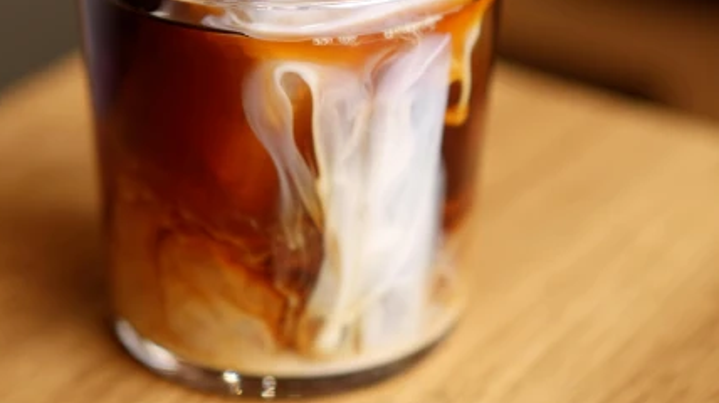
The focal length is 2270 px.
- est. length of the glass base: 0.060m
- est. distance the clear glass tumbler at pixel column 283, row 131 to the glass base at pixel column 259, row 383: 0.053m
